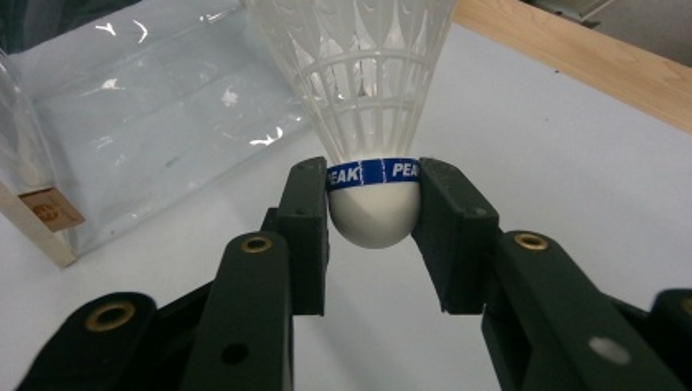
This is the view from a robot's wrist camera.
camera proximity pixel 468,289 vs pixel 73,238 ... pixel 468,289
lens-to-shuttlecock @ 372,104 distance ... 9.8 cm
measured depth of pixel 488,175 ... 23.7 cm
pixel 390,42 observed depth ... 9.4 cm
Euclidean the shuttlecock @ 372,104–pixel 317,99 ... 1.5 cm
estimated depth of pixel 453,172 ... 9.6 cm
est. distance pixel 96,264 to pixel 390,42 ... 23.6 cm
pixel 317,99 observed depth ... 9.9 cm
